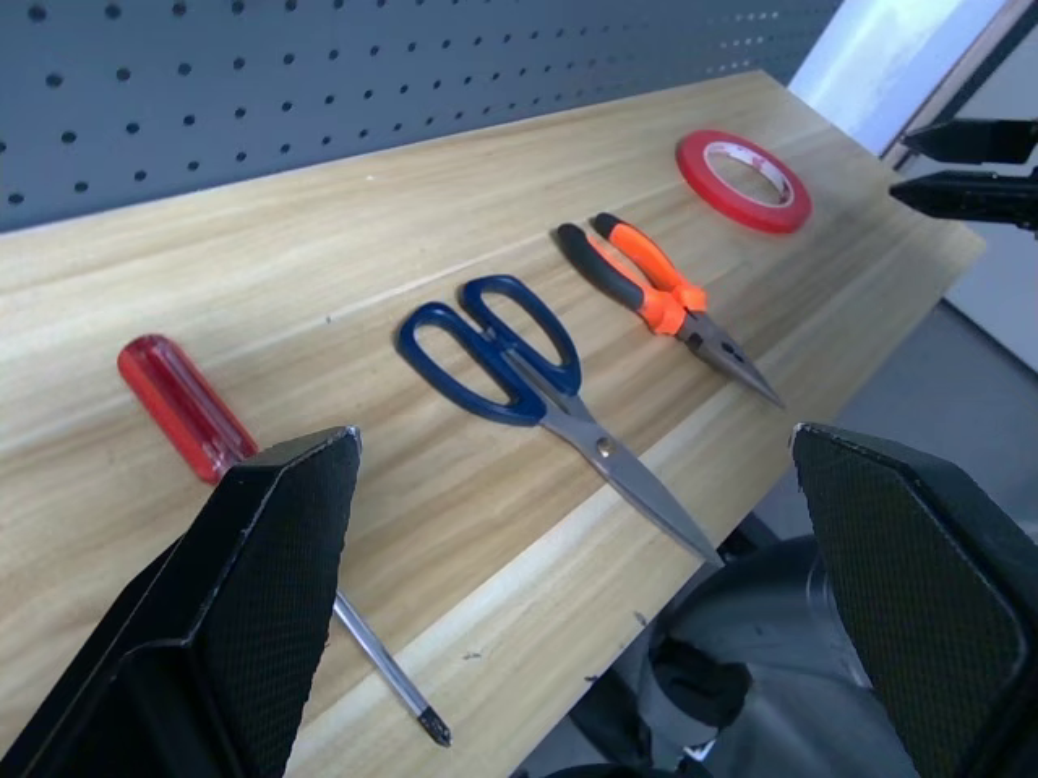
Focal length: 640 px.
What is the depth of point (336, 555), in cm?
9.3
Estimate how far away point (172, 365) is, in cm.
23.6
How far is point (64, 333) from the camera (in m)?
0.26
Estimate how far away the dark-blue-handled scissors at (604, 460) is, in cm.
30.0
